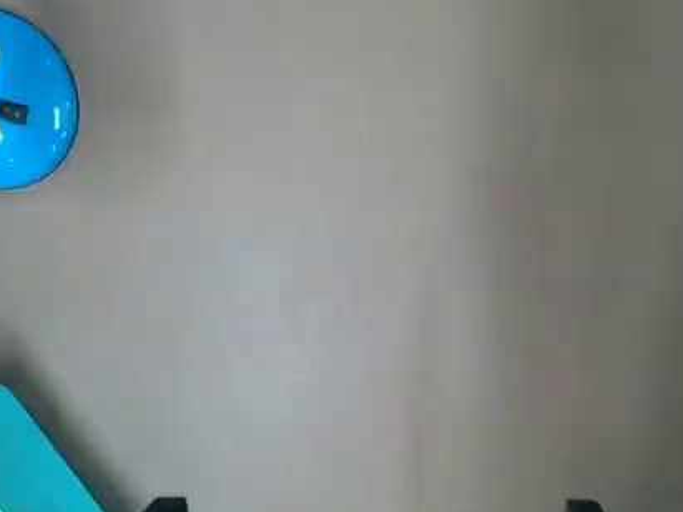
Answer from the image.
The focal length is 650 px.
Question: what is distance of the spot at (243,329) to the camera
Round it.
Answer: The camera depth at the spot at (243,329) is 0.57 m.

Question: In three-dimensional space, how far apart are the spot at (160,399) and the spot at (246,248)? Round it.
Answer: In the real scene, the spot at (160,399) and the spot at (246,248) are separated by 0.16 m, point to point.

Question: Which is the far one, the spot at (122,479) or the spot at (585,39)?
Answer: In this photo, of the spot at (122,479) and the spot at (585,39), the more distant one is the spot at (122,479).

Question: Estimate the distance from the camera to the spot at (597,384). Round it.
Answer: In camera coordinates, the spot at (597,384) has a depth of 0.54 m.

Question: Work out how far the spot at (670,487) is from the camera's viewpoint. Round it.
Answer: From where the picture was taken, the spot at (670,487) is about 0.55 m away.

Question: Along the viewing direction, how far away is the spot at (246,248)? Round it.
Answer: The distance between the lens and the spot at (246,248) is 0.56 m.

Question: Estimate the real-world distance between the spot at (585,39) and the spot at (597,384). Round it.
Answer: The spot at (585,39) and the spot at (597,384) sit about 0.29 m from each other.

